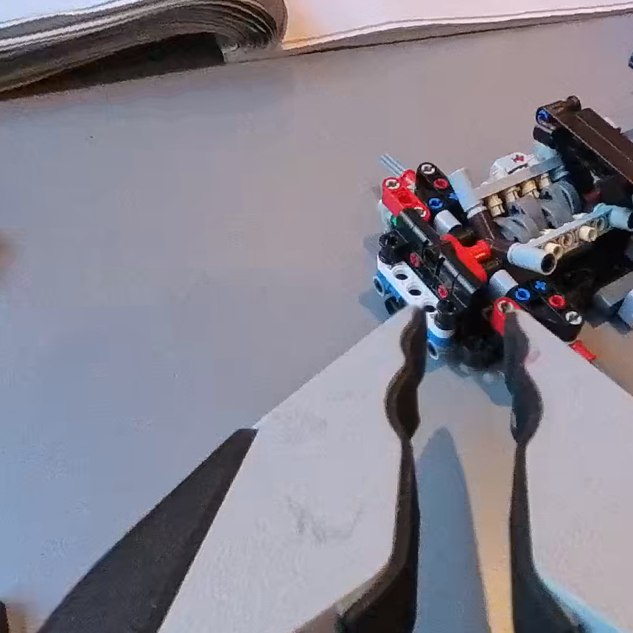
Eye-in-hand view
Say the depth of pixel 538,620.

Estimated at 6.4 centimetres.

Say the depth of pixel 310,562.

Estimated at 7.3 centimetres.

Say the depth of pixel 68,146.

Estimated at 27.4 centimetres.

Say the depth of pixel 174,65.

Estimated at 30.8 centimetres.

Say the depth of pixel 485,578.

Estimated at 15.4 centimetres.

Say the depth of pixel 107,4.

Estimated at 28.1 centimetres.

